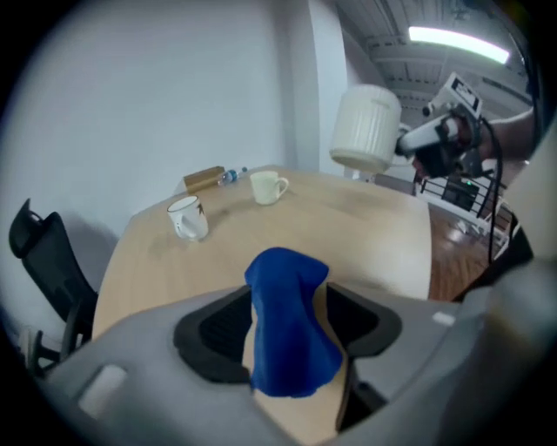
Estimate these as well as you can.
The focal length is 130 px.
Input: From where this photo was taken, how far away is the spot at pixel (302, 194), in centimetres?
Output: The depth is 45.7 cm.
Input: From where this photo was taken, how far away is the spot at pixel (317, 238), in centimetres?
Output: The depth is 27.3 cm.
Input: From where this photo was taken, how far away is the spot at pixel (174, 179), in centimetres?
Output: The depth is 60.1 cm.
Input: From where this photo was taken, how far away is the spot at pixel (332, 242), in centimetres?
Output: The depth is 25.8 cm.
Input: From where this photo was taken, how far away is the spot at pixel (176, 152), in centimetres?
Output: The depth is 54.9 cm.
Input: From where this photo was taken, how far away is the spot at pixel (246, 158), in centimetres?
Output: The depth is 83.6 cm.
